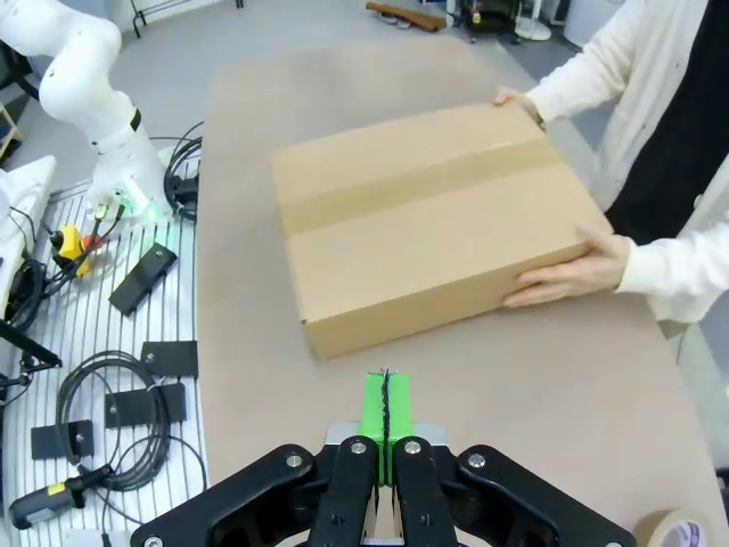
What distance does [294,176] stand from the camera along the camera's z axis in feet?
1.60

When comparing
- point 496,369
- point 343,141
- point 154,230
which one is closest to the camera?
point 496,369

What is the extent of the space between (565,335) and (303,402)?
0.33m

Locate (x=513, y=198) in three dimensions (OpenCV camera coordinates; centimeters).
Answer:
(16.8, -9.7, 44.4)

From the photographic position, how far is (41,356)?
0.49m

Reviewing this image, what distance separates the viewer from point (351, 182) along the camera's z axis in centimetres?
47.3

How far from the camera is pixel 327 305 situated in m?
0.40

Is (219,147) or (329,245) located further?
(219,147)

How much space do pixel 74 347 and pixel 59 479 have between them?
0.828 ft

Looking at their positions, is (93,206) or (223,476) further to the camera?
(93,206)

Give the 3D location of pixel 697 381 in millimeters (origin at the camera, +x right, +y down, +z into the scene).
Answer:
(1362, 398, 1268)

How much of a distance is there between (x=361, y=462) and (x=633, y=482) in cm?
45.3

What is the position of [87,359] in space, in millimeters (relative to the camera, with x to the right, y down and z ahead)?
(-485, 131, 596)

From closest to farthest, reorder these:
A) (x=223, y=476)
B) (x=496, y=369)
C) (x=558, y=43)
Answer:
(x=223, y=476)
(x=496, y=369)
(x=558, y=43)

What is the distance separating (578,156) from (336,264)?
192.0cm

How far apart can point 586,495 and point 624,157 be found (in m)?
0.52

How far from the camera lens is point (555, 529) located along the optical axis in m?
0.07

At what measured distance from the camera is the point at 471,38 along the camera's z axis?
2527 millimetres

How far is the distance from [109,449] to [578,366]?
699 mm

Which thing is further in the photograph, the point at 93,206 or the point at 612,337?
the point at 93,206

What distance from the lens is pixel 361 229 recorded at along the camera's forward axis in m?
0.44

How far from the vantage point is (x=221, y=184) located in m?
0.62

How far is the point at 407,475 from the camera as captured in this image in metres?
0.09
